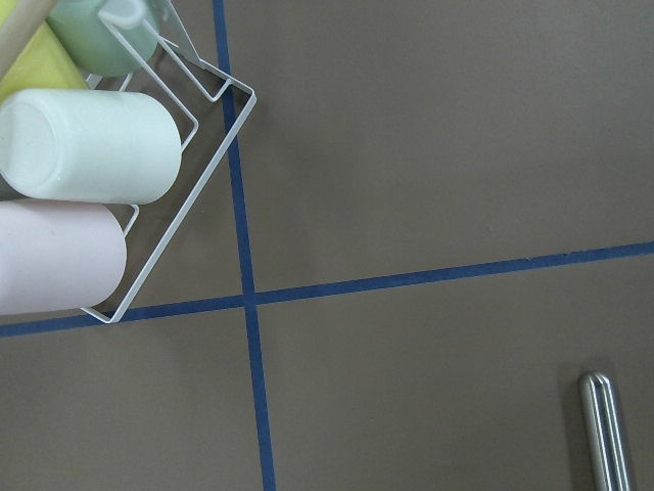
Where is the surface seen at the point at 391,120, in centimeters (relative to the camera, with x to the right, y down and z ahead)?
(5.5, -11.0, 41.0)

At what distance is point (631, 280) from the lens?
0.392 m

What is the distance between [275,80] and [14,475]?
0.390 m

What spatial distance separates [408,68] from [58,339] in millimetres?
374

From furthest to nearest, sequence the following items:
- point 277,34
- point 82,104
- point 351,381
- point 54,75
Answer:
point 277,34 > point 351,381 > point 54,75 > point 82,104

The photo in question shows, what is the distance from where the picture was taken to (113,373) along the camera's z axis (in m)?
0.388

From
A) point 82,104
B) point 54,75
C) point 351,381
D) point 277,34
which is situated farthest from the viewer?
point 277,34

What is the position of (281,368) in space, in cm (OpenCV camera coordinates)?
(-3.7, 9.8, 38.7)

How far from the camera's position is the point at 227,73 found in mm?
417

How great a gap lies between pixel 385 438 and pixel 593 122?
1.045 ft

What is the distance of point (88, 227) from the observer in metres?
0.285

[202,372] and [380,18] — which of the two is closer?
[202,372]

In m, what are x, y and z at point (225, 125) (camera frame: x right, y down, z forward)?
(-0.088, -0.106, 0.411)

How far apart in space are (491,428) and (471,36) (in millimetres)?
332

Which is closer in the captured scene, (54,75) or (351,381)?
(54,75)

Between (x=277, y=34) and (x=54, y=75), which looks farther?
(x=277, y=34)

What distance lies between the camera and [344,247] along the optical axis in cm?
39.8

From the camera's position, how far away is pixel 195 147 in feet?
1.340

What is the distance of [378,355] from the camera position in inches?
15.24

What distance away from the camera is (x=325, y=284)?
0.394 metres

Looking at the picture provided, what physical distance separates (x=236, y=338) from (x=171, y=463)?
0.111 meters

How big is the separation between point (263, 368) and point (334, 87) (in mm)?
247

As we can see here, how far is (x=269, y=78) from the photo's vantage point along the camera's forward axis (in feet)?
1.364
